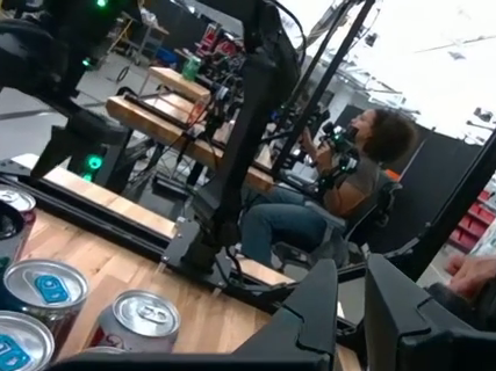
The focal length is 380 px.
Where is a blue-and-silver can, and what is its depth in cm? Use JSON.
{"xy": [45, 285], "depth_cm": 25.5}
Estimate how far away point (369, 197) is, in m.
2.039
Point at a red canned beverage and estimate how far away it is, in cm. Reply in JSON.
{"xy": [138, 326], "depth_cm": 28.3}
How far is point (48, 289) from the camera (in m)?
0.254
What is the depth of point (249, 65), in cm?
57.1
